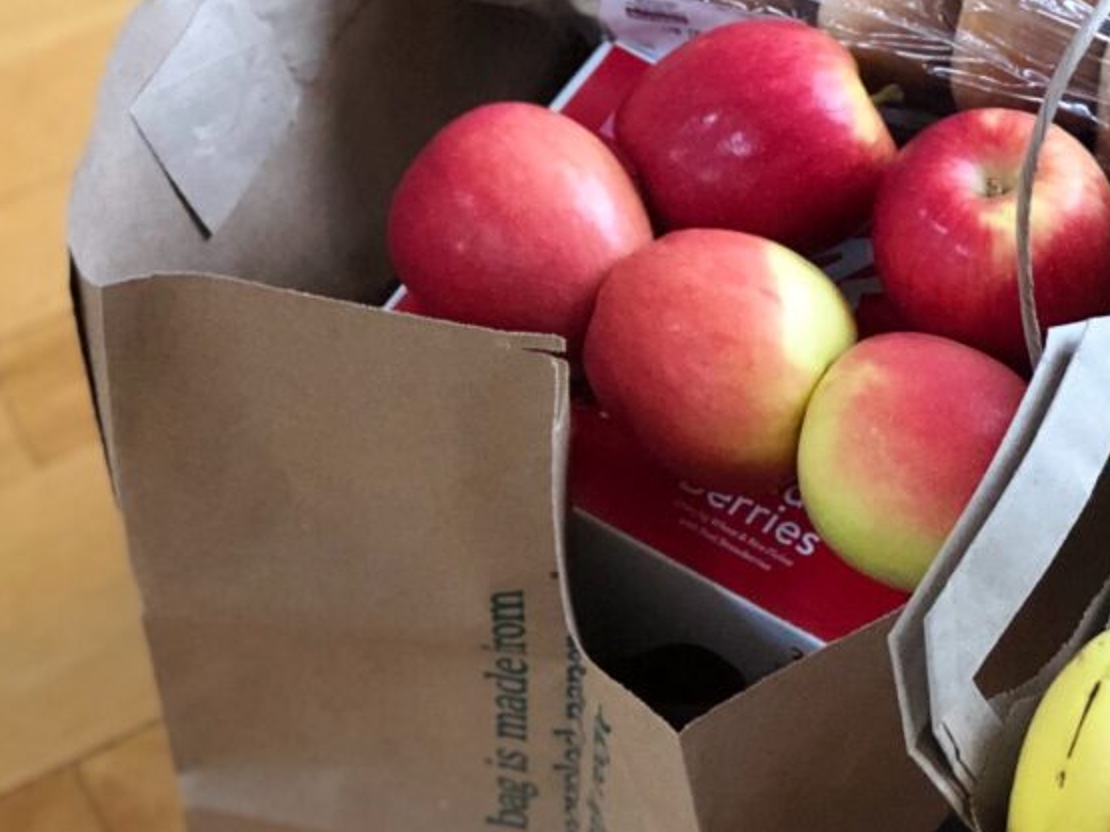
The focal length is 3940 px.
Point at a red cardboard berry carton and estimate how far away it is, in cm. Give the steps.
Pixel: (695, 533)
Edges: (599, 47), (739, 681)
Span in pixels = √((739 − 599)² + (681 − 47)²) = 649 px
True span ≈ 18.1 cm
Distance = focal length × true span / span in pixels = 3940 × 18.1 / 649 = 109.9 cm
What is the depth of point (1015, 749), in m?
0.978
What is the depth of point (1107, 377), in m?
0.980
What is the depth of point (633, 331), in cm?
107.3
